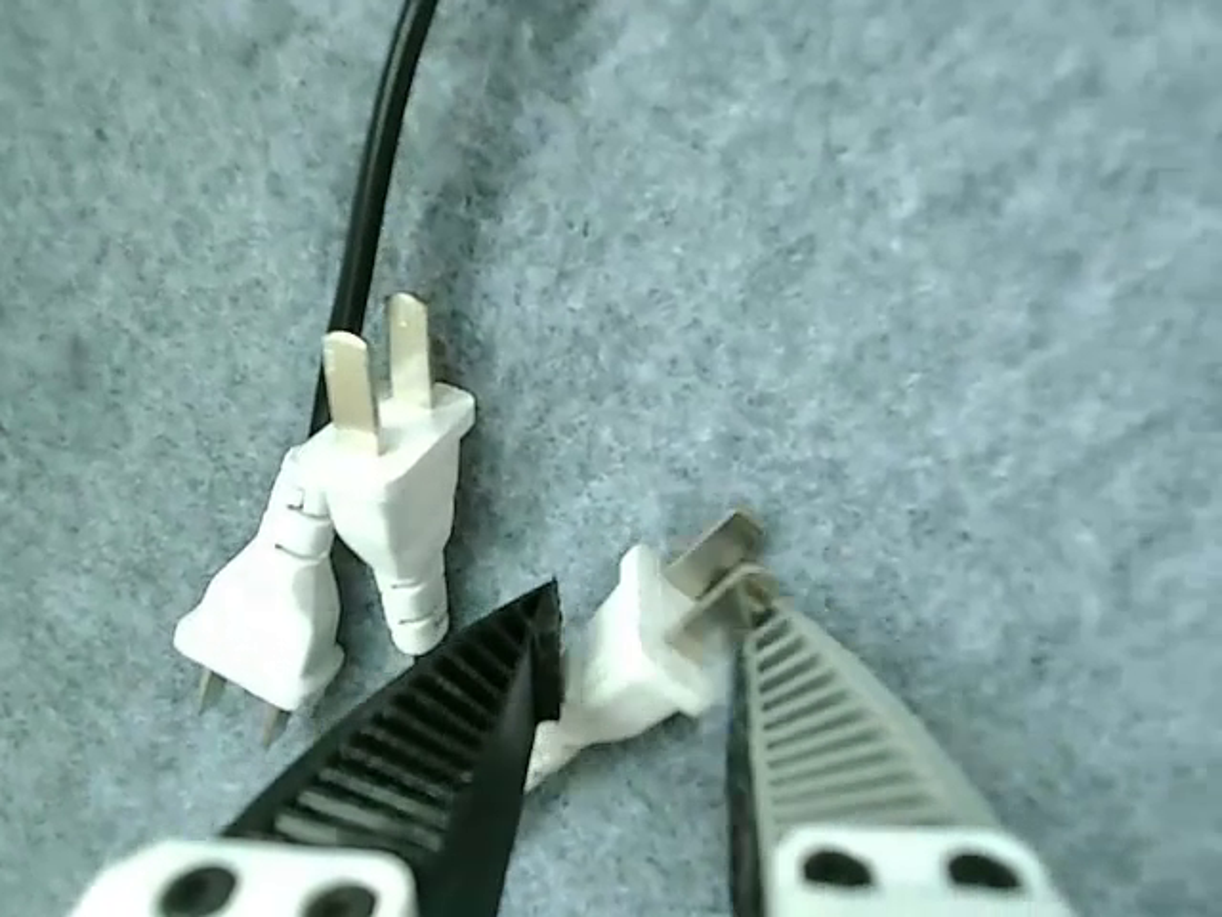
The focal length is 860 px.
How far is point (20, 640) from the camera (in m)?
0.159
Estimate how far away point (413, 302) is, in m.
0.108
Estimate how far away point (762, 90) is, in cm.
9.7
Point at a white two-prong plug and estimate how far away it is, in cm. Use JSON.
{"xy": [371, 482], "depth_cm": 10.5}
